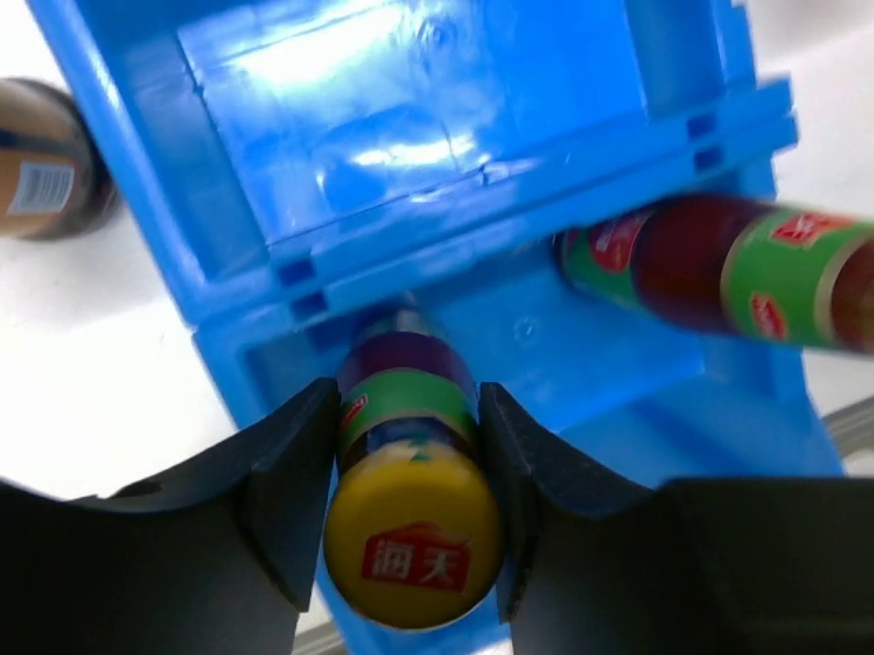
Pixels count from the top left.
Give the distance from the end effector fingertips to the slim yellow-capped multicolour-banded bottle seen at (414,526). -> 5.7 centimetres away.
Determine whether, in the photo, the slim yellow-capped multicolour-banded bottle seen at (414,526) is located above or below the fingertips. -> The slim yellow-capped multicolour-banded bottle seen at (414,526) appears below the fingertips in the photo.
